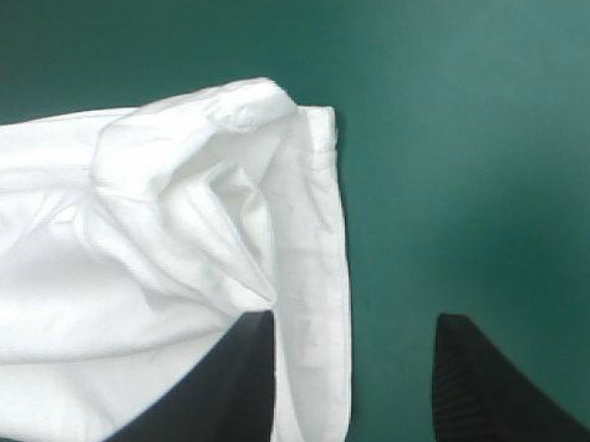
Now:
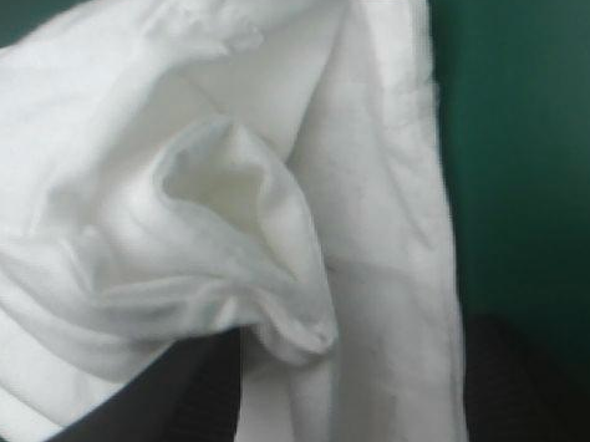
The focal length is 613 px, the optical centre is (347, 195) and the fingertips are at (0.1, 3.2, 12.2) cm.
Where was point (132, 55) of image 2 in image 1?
[198, 124]
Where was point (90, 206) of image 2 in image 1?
[162, 192]
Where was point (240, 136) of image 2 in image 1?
[240, 171]
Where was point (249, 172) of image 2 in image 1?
[241, 191]
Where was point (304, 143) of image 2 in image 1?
[265, 181]
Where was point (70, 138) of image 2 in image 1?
[162, 156]
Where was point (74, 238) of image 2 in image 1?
[158, 204]
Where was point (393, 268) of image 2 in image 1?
[310, 247]
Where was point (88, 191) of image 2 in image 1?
[164, 184]
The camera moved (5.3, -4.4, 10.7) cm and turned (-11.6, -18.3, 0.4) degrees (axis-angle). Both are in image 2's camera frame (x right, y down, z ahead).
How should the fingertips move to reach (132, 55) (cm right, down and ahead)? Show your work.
Match in image 1: (198, 124)
Lens distortion: small
With the camera's turn undone = (198, 124) rotated by (11.6, 18.3, -0.4) degrees = (394, -4)
Disparity in x = 394 - 132 = 262 px
Pixels from centre = 394 - 347 = 47 px
Depth = (focal length · move right - pixels from centre · move ahead) / disparity = (613 · 5.3 - 47 · 10.7) / 262 = (3248.9 - 502.9) / 262 = 2746 / 262 = 10.5 cm
Right of the camera = (x - centre x) · depth / focal length = (132 - 347) · 10.5 / 613 = -3.7 cm
Down from the camera = (y - centre y) · depth / focal length = (55 - 195) · 10.5 / 613 = -2.4 cm
From the fingertips = (right, down, depth) - fingertips = (-3.7, -2.4, 10.5) - (0.1, 3.2, 12.2) = (-3.8, -5.6, -1.7) cm
Between the fingers? no
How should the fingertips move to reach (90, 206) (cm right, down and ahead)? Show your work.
Match in image 1: (162, 192)
Lens distortion: small
With the camera's turn undone = (162, 192) rotated by (11.6, 18.3, -0.4) degrees = (362, 68)
Disparity in x = 362 - 90 = 272 px
Pixels from centre = 362 - 347 = 15 px
Depth = (focal length · move right - pixels from centre · move ahead) / disparity = (613 · 5.3 - 15 · 10.7) / 272 = (3248.9 - 160.5) / 272 = 3088.4 / 272 = 11.4 cm
Right of the camera = (x - centre x) · depth / focal length = (90 - 347) · 11.4 / 613 = -4.8 cm
Down from the camera = (y - centre y) · depth / focal length = (206 - 195) · 11.4 / 613 = 0.2 cm
From the fingertips = (right, down, depth) - fingertips = (-4.8, 0.2, 11.4) - (0.1, 3.2, 12.2) = (-4.9, -3.0, -0.8) cm
Between the fingers? no
